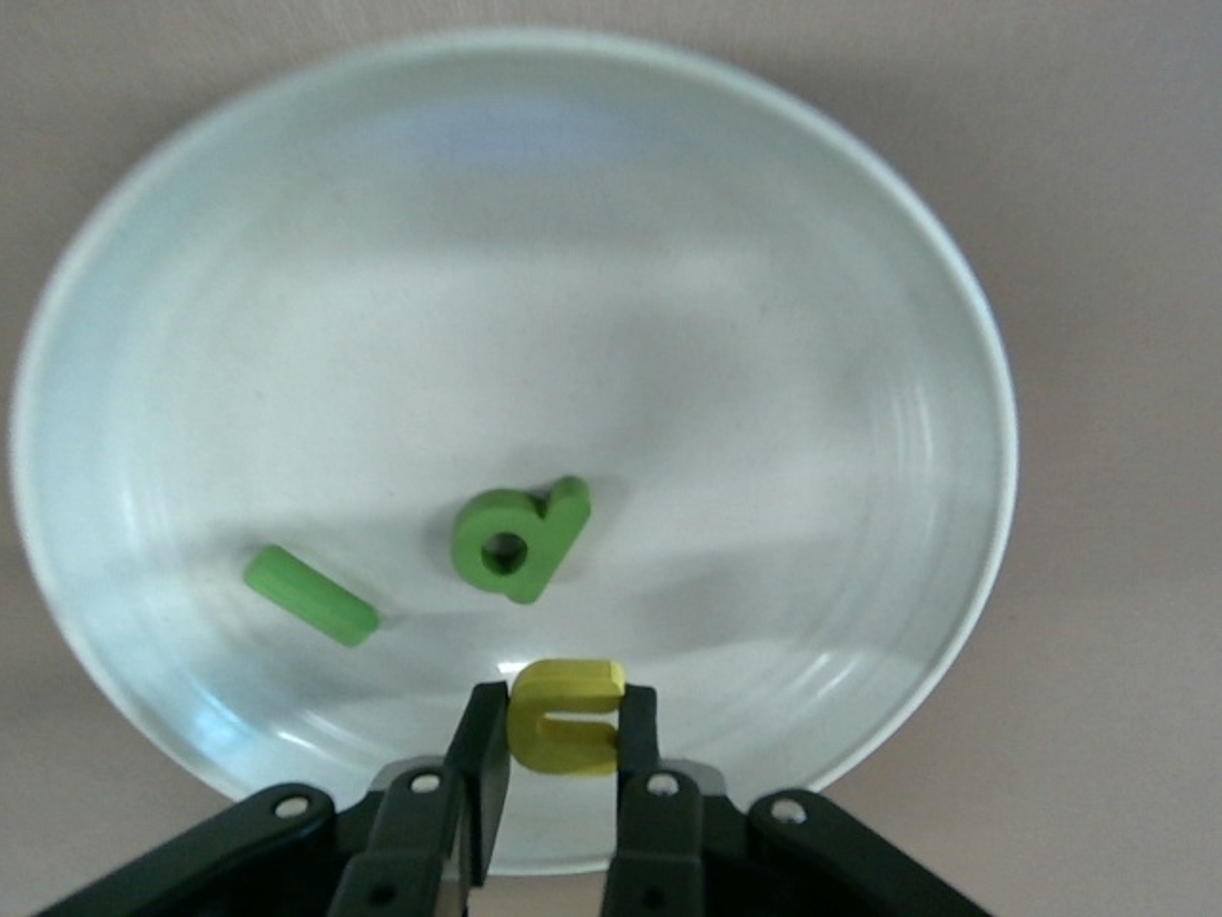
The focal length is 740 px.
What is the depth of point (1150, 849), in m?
0.252
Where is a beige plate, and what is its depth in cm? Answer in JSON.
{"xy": [802, 289], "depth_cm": 14.9}
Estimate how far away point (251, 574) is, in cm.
16.8
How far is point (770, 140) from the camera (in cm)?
12.4
